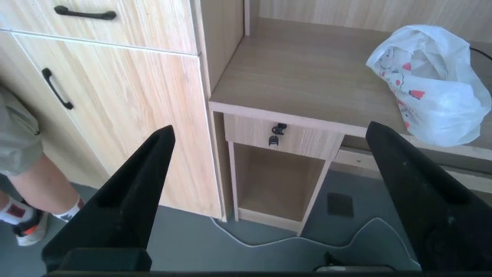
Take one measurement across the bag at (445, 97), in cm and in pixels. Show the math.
Physical size ≈ 29.8 cm
Edges: (401, 28), (472, 140)
Size in pixels = √((472 − 401)² + (140 − 28)²) = 133 px
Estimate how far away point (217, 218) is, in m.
1.001
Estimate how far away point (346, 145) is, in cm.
59.3
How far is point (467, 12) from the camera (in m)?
0.681
